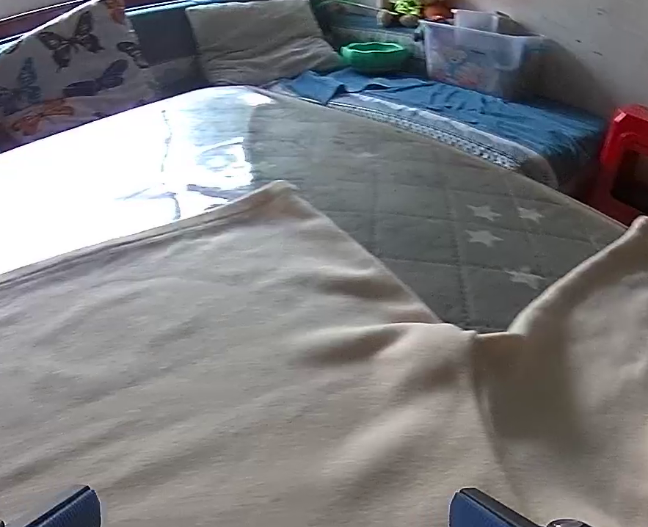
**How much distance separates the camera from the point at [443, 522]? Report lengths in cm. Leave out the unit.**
16

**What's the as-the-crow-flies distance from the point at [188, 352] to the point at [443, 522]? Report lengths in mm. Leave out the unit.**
133

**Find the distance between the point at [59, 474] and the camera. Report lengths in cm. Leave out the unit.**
17

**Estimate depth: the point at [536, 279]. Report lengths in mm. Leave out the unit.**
302

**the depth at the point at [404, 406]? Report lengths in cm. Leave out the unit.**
20

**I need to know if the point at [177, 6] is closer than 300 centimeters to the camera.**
yes

